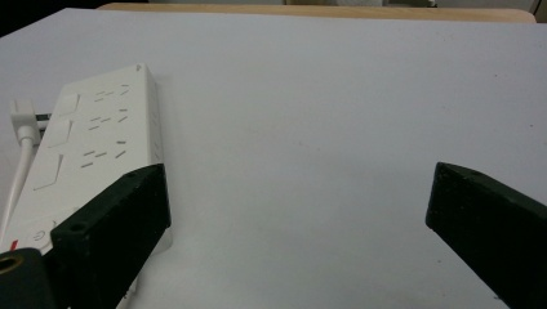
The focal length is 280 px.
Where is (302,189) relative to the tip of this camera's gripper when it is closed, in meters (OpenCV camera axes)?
(0.010, 0.017, 0.071)

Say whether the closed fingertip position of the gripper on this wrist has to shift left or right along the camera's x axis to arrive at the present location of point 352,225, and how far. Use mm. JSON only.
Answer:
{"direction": "right", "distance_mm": 37}

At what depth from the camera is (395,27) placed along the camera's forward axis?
32.9cm

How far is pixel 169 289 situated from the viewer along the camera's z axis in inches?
5.86

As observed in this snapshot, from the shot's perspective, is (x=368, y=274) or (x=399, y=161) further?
(x=399, y=161)

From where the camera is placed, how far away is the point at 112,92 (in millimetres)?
258

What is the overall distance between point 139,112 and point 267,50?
0.552 feet

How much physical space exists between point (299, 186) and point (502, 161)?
130 millimetres

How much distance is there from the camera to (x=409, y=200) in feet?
0.55

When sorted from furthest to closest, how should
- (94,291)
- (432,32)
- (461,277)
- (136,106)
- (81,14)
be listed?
1. (81,14)
2. (432,32)
3. (136,106)
4. (461,277)
5. (94,291)

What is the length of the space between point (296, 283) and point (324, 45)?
26.5cm

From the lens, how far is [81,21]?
518 mm

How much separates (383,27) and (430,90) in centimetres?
13.5

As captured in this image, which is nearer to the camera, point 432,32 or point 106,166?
point 106,166

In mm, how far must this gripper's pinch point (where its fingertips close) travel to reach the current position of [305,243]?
63

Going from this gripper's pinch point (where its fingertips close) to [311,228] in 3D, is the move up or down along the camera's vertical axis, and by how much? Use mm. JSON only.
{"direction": "down", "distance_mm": 37}

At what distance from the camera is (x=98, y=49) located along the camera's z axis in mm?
405

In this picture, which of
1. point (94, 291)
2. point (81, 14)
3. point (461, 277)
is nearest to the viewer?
point (94, 291)

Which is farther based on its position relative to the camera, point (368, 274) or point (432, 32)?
point (432, 32)

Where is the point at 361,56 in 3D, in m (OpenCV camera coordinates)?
(0.093, -0.103, 0.293)

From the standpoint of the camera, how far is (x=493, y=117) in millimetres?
205

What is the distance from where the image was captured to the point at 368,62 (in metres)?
0.28

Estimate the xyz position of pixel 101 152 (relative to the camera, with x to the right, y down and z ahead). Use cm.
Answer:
(-12.2, -0.1, 19.9)

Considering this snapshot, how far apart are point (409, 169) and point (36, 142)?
12.03 inches

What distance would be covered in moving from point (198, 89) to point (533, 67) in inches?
12.06

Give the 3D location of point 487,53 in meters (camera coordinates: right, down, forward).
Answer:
(0.204, -0.097, 0.266)

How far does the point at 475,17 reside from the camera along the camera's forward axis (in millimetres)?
357
